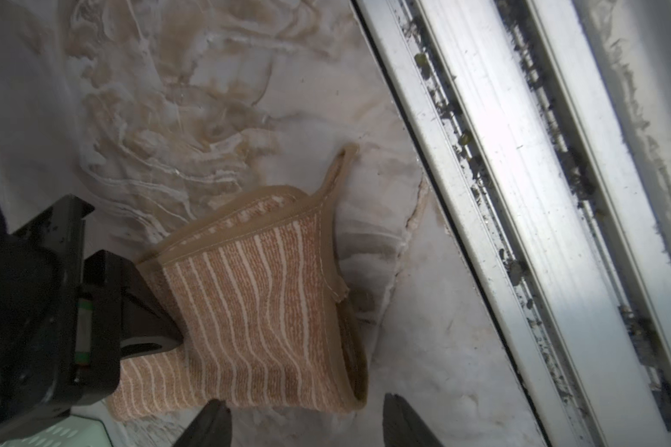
Prompt: Is the cloth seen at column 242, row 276 left or right of the gripper, and by how much?
Response: Left by 39 millimetres.

Prompt: Would the gripper still be short of the cloth after advancing 40 millimetres in the direction it points? (Y/N)
Response: Y.

